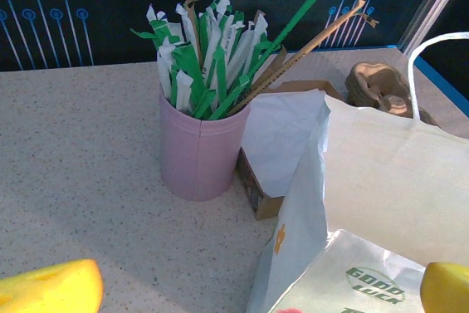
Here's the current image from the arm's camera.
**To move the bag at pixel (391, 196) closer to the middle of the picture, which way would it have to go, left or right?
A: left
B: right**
A

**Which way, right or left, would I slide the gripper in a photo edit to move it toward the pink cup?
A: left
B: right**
A

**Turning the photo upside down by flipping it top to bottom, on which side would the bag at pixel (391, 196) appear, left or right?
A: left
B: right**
B

